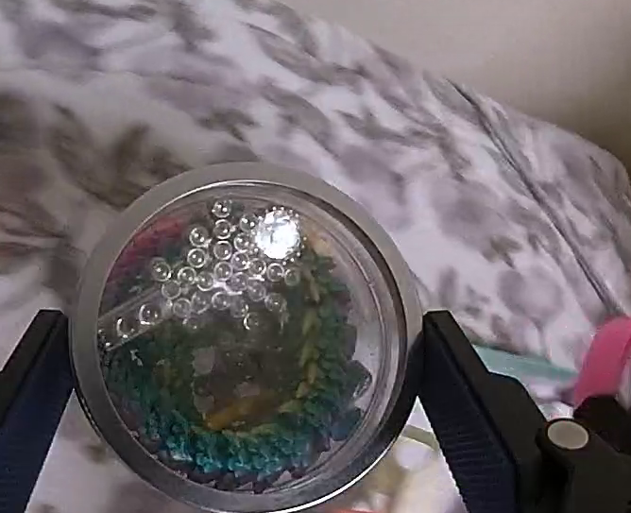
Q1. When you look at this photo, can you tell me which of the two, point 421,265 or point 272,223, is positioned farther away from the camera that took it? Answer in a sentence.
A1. Between point 272,223 and point 421,265, the one that lies farther from the camera is point 421,265.

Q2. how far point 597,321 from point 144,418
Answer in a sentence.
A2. The distance of point 597,321 from point 144,418 is about 42.8cm.

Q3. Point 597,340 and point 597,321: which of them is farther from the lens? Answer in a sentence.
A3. In this photo, of point 597,340 and point 597,321, the more distant one is point 597,321.

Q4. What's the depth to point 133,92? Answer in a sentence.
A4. Point 133,92 sits 31.4cm from the camera.

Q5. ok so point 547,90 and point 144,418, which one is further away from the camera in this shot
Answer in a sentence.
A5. Given point 547,90 and point 144,418, the farther one from the lens is point 547,90.

